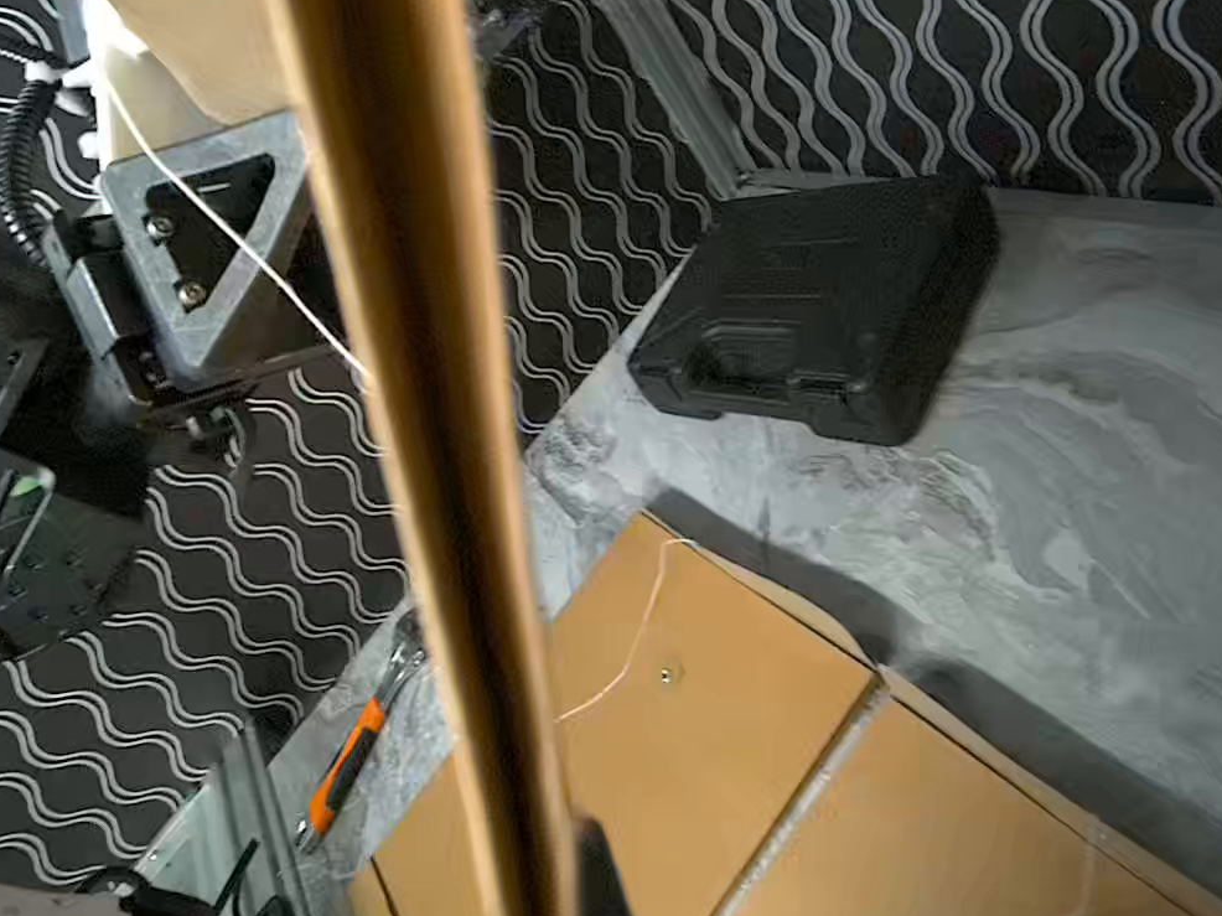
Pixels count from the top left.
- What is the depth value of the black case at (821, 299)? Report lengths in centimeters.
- ~58.9 centimeters.
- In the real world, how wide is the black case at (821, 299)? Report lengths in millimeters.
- ~228 millimeters.
